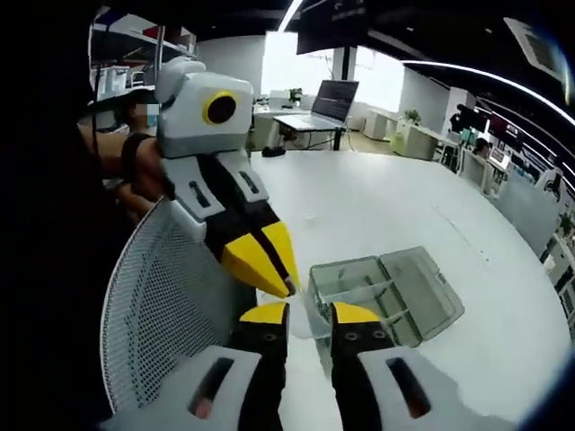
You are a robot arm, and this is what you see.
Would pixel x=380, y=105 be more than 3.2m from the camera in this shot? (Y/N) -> Y
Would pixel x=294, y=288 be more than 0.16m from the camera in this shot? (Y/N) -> N
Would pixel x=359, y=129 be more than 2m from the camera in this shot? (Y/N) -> Y
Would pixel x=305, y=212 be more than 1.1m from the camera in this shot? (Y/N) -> N
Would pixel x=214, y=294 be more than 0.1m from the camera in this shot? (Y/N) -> Y
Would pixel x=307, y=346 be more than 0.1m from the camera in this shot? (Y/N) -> Y
